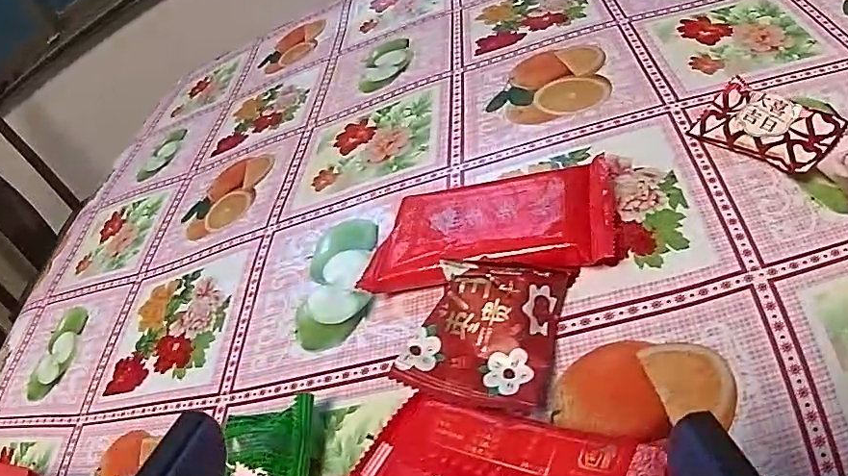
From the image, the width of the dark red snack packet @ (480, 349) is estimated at 4.8 centimetres.
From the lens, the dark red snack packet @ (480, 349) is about 20.8 centimetres away.
